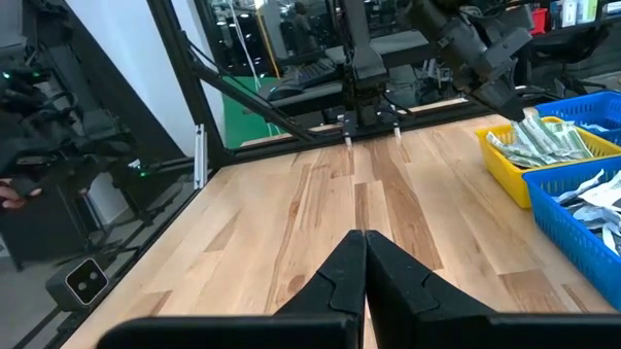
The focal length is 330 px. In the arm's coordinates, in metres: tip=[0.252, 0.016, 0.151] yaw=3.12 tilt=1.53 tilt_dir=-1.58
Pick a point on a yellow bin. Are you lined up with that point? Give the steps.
Yellow bin: pixel (507, 173)
Spot straight below the gripper: below the image
Gap right in the image ≈ 0.167 m
Gap up in the image ≈ 0.275 m
Image right, in the arm's axes = (cos(yaw), sin(yaw)) = (cos(3.12), sin(3.12)) = (-1.000, 0.022)
Image up, in the arm's axes = (-sin(yaw), cos(yaw)) = (-0.022, -1.000)
Move = gap right × image right + gap up × image up = 0.167 × (-1.000, 0.022) + 0.275 × (-0.022, -1.000) = (-0.173, -0.271) m
Target = tip + move = (0.252, 0.016) + (-0.173, -0.271) = (0.079, -0.255) m
Length of the move = √((-0.173)² + (-0.271)²) = 0.322 m
Lined up (within 0.02 m)? 0.322 ≥ 0.02, so no
